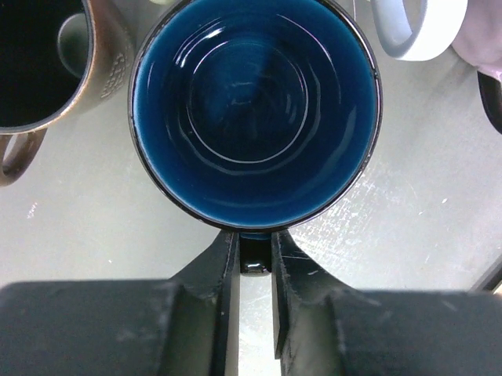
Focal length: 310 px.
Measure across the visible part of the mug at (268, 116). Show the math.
True size ≈ 8.9 cm
Endpoints: (129, 116), (380, 116)
Size in the image = 380 - 129 = 251 px
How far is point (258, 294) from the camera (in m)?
0.23
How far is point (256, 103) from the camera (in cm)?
15.3
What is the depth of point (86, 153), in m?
0.19
